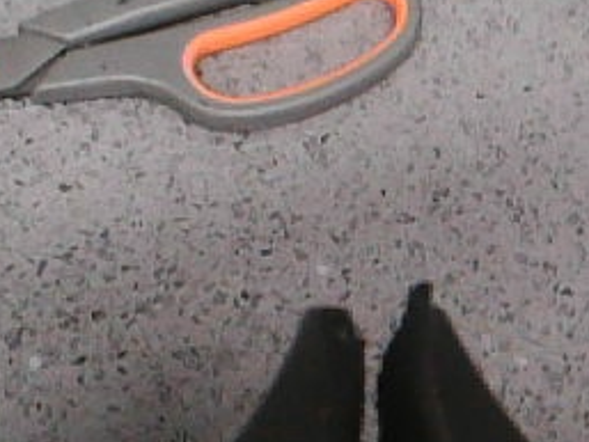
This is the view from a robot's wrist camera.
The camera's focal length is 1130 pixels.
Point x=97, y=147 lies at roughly 30.0 cm from the camera.
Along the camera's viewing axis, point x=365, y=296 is 29.2 cm out.
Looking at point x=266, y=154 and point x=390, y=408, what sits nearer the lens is point x=390, y=408.
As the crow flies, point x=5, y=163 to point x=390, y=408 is 21.1 cm.
